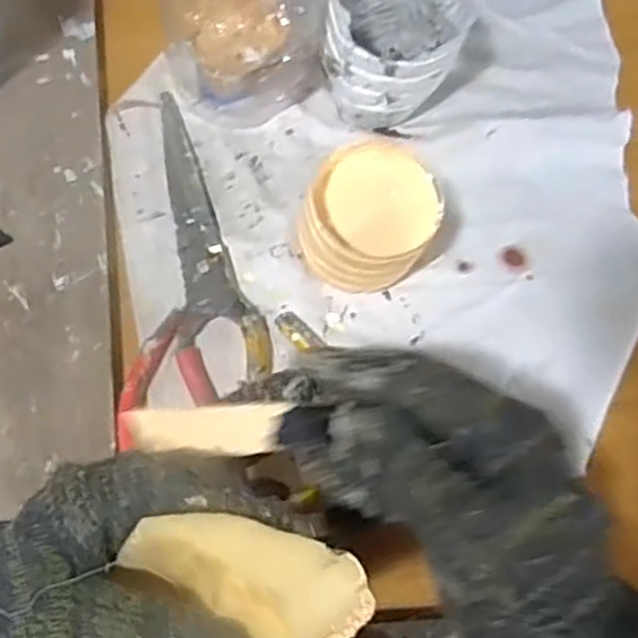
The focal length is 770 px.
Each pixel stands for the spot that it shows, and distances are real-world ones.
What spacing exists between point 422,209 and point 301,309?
0.081 meters

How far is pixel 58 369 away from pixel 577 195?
0.303m

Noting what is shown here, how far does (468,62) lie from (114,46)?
0.696 ft

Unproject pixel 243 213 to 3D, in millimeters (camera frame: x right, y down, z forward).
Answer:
(-44, -59, 434)

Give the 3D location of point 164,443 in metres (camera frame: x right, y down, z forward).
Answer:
(-0.057, 0.045, 0.275)

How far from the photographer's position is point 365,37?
471 mm

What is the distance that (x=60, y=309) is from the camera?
39.3cm

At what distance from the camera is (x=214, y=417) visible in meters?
0.287

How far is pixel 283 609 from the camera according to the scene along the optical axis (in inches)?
9.43

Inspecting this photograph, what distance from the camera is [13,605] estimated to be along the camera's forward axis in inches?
9.22

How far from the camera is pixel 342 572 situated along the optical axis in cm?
25.4

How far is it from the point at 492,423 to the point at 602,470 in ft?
0.522

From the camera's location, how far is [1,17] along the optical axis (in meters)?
0.430

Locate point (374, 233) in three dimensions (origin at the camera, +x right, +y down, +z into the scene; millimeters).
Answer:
(25, -43, 397)

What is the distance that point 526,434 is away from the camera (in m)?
0.288

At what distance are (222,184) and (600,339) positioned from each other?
0.714 ft

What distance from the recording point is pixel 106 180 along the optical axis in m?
0.421

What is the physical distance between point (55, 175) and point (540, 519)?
0.975 feet
